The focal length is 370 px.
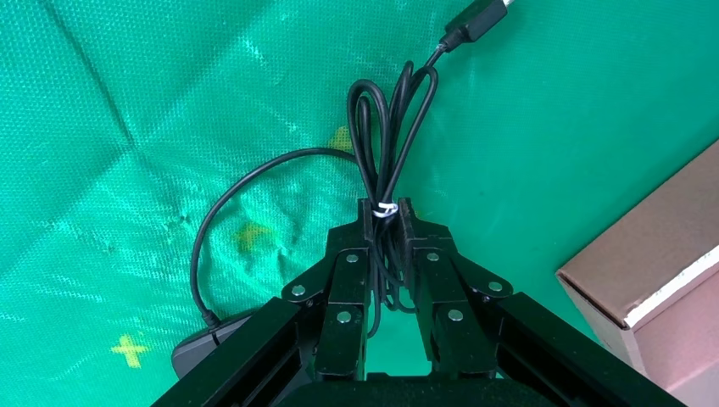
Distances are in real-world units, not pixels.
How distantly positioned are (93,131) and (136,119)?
0.045 ft

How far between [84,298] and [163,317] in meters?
0.03

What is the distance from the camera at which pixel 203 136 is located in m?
0.13

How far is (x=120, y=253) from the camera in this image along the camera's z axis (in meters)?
0.14

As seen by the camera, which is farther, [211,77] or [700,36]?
[700,36]

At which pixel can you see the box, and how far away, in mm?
[653,255], 219 mm

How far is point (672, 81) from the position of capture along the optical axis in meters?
0.20

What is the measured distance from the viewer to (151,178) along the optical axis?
13.3 cm

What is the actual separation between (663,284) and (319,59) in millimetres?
222

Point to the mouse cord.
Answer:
[385, 162]

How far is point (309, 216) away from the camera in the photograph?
0.16 meters

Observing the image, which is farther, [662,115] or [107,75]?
[662,115]

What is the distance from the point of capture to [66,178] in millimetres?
124

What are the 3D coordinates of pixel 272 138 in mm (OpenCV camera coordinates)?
(-34, -26, 140)

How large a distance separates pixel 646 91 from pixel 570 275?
0.12 metres

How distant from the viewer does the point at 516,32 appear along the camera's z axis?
0.15 metres

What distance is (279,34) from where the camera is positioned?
123mm

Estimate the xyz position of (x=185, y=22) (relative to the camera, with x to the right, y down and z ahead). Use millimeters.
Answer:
(-54, -57, 112)
